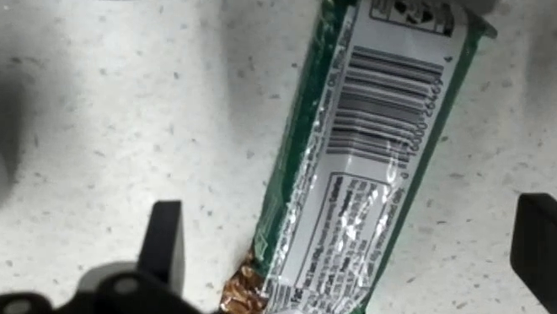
Mirror this picture across its horizontal midline: is the barcode now left or right of centre? -> right
If one sentence says the barcode is not left of centre and another says the barcode is not right of centre, which sentence is wrong, the first or the second? -> the second
